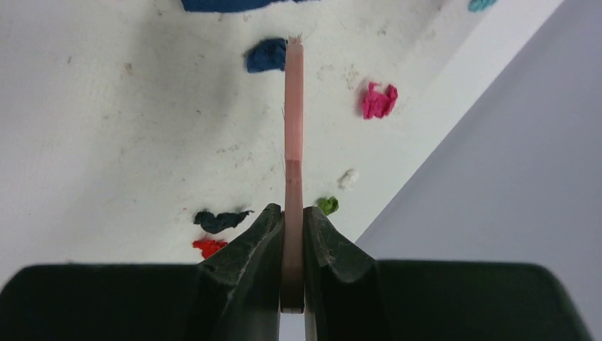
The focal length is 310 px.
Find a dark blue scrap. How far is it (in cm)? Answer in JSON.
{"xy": [266, 56], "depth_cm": 32.1}
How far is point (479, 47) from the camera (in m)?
0.511
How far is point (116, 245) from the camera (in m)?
0.401
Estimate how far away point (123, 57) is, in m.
0.266
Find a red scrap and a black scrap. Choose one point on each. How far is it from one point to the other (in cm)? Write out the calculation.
Red scrap: at (379, 102), depth ≈ 45.5 cm
Black scrap: at (214, 224), depth ≈ 45.4 cm
Gap in the image plane ≈ 30.3 cm
Depth gap = 45.5 - 45.4 = 0.1 cm
Straight-line distance = √(gap in the image plane² + depth gap²) = √(30.3² + 0.1²) = 30.3 cm
